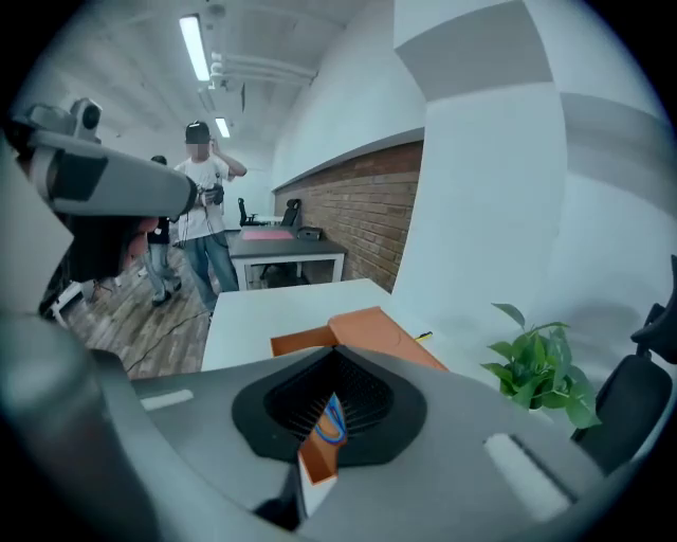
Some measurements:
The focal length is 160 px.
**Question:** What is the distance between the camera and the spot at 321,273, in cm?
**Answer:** 176.7

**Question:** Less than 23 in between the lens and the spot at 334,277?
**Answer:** No

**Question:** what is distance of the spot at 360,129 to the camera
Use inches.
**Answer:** 29.6

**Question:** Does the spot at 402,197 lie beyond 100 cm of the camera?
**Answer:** No

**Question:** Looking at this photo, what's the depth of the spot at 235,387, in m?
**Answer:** 0.048

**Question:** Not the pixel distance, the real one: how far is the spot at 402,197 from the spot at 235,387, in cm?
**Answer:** 89.1

